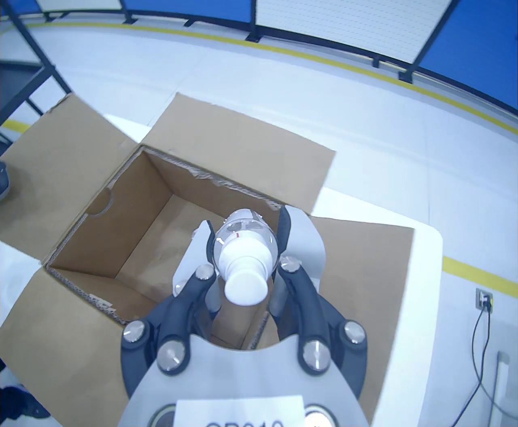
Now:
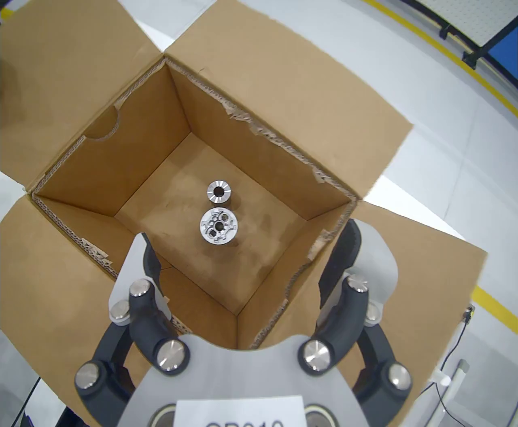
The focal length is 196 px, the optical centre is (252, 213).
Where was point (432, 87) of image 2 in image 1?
[379, 108]
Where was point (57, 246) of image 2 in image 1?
[70, 304]
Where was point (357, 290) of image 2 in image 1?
moved
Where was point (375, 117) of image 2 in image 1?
[303, 153]
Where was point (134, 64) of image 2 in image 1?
[120, 155]
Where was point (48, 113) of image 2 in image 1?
[57, 201]
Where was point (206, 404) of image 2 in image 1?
on the gripper
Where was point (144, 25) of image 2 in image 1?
[124, 119]
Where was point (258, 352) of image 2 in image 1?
on the gripper
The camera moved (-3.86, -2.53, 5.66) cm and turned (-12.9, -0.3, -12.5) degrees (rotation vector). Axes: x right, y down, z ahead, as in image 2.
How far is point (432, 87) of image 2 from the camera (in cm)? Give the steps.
Match in image 1: (379, 108)
Lens distortion: too large to triangulate
Depth ≈ 126.9 cm
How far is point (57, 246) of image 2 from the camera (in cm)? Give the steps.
Match in image 1: (70, 304)
Lens distortion: too large to triangulate
Depth ≈ 18.6 cm
